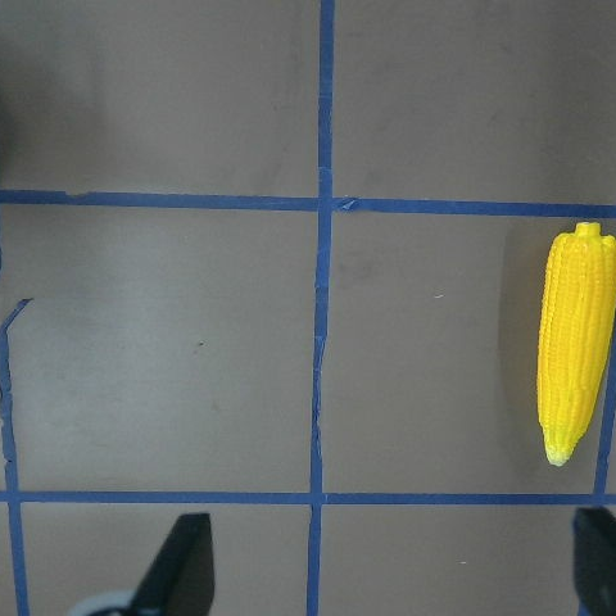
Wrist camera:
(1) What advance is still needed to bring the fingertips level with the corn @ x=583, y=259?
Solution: I'd say 26.5 centimeters.
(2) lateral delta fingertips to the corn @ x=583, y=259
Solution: Just about 15.1 centimeters right.
